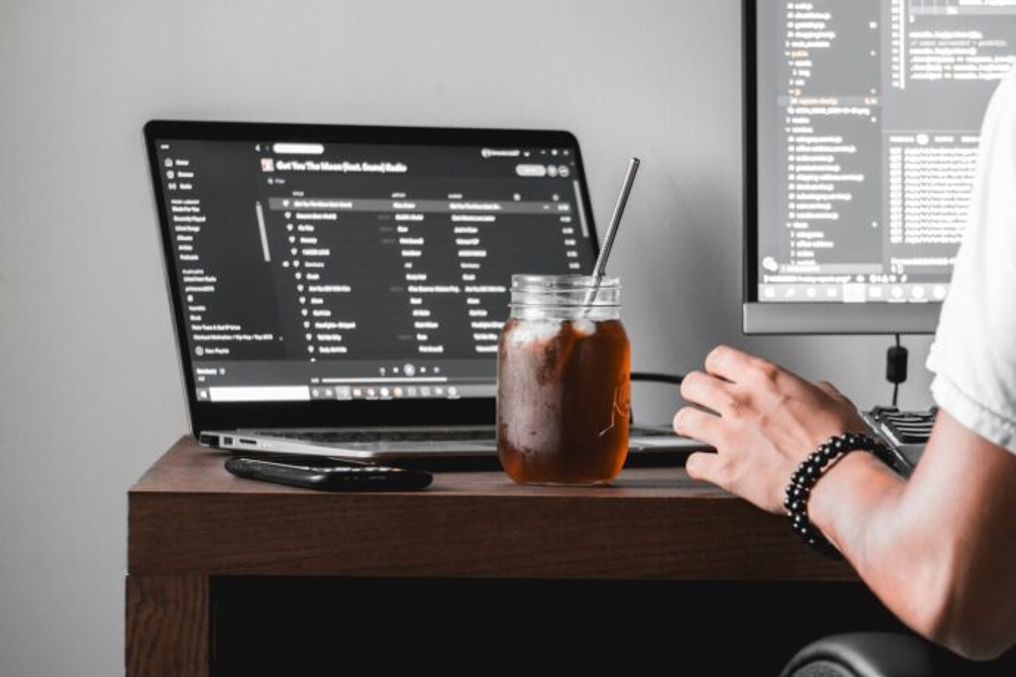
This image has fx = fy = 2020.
the glass jar at (564, 382) length:
0.13 m.
the black phone at (328, 474) longest visible dimension:
0.13 m.
the laptop_width:
0.32 m.
the glass jar at (564, 382) width, estimated:
0.08 m.
the laptop or the black phone at (328, 474) nearer camera:
The black phone.
